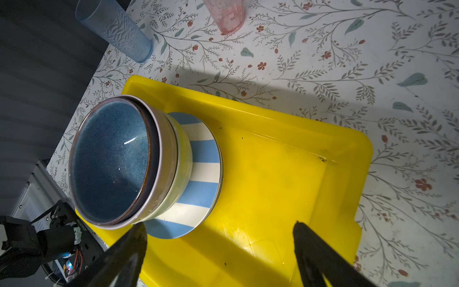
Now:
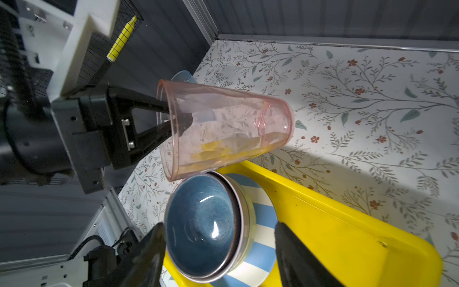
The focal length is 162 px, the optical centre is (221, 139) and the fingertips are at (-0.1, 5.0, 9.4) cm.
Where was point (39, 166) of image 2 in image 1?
out of view
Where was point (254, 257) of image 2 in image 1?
[194, 198]
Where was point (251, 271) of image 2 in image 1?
[190, 211]
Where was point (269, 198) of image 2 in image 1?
[210, 132]
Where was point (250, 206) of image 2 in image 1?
[184, 141]
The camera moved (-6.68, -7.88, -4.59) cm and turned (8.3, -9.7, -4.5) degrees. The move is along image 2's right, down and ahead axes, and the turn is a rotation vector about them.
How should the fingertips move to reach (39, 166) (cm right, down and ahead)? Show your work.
Match in image 1: out of view, so can't triangulate
Estimated depth ≈ 12.0 cm
Right of the camera = (x − centre x) × depth / focal length = (39 − 221) × 12.0 / 162 = -13.5 cm
Down from the camera = (y − centre y) × depth / focal length = (166 − 139) × 12.0 / 162 = 2.0 cm
Offset = (right, down, depth) − fingertips = (-13.5, 2.0, 12.0) − (-0.1, 5.0, 9.4) = (-13.4, -3.0, 2.6) cm
Would the fingertips close on that exact spot? no
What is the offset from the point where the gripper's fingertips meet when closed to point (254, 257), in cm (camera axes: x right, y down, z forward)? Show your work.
Match in image 1: (194, 198)
Lens distortion: small
Corrected for the turn = (194, 198) rotated by (-8.3, 9.7, 4.5) degrees = (215, 224)
Parallax in x = 215 − 254 = -39 px
Pixels from centre = 215 − 221 = -6 px
Depth = (focal length × move right − pixels from centre × move ahead) / parallax = (162 × (-6.68) − (-6) × (-4.59)) / (-39) = (-1082.16 − 27.54) / (-39) = -1109.7 / (-39) = 28.5 cm
Right of the camera ≈ 5.9 cm
Down from the camera ≈ 19.6 cm
Offset = (right, down, depth) − fingertips = (5.9, 19.6, 28.5) − (-0.1, 5.0, 9.4) = (6.0, 14.6, 19.1) cm
Would the fingertips close on that exact spot? no
